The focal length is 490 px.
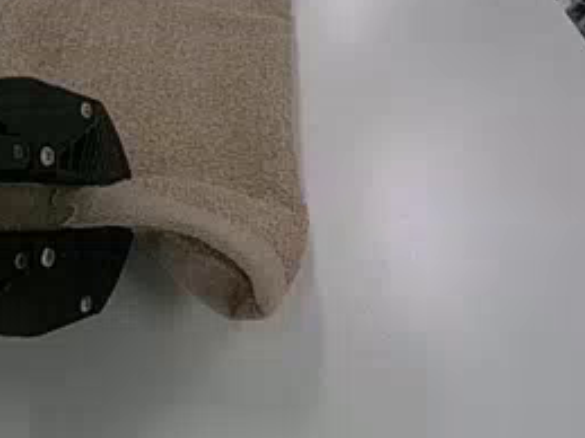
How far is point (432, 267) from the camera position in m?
0.256

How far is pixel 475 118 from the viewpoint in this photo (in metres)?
0.351

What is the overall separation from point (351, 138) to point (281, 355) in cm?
14.3

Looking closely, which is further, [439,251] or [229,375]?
[439,251]

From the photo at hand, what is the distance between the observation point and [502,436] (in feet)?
0.702

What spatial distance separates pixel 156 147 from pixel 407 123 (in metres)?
0.166

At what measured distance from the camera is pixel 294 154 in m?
0.261

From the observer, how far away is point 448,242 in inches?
10.64

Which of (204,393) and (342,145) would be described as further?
(342,145)

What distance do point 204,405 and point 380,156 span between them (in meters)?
0.174

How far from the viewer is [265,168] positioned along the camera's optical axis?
0.252m

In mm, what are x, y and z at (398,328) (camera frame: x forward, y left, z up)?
(228, -49, -51)

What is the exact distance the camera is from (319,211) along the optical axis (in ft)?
0.822

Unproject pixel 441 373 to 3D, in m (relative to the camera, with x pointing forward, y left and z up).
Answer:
(0.222, -0.067, -0.070)

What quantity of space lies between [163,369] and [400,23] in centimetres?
33.2

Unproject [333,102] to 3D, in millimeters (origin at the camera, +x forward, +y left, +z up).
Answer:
(305, -25, 73)

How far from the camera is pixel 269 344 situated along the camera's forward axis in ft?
0.662

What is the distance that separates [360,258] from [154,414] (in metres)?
0.118

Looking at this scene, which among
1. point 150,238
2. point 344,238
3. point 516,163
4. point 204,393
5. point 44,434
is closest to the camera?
point 44,434

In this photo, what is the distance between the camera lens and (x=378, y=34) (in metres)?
0.371

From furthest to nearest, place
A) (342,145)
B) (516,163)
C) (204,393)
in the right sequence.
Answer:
(516,163) → (342,145) → (204,393)

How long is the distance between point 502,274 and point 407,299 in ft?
0.228

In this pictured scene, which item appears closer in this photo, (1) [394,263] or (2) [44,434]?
(2) [44,434]
